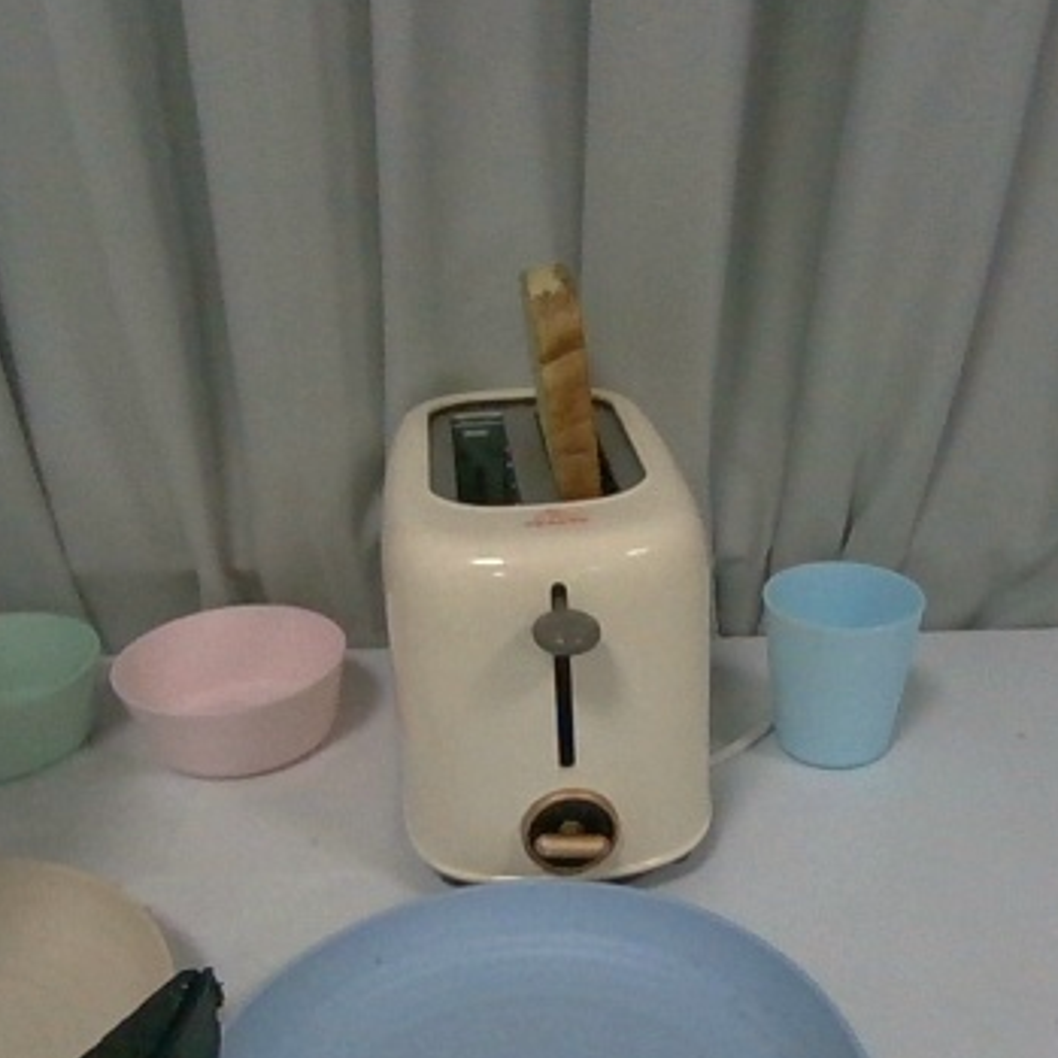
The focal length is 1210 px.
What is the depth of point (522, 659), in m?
0.451
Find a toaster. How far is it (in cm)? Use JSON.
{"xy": [547, 616], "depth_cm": 43.3}
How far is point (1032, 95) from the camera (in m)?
0.543
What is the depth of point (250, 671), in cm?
66.1
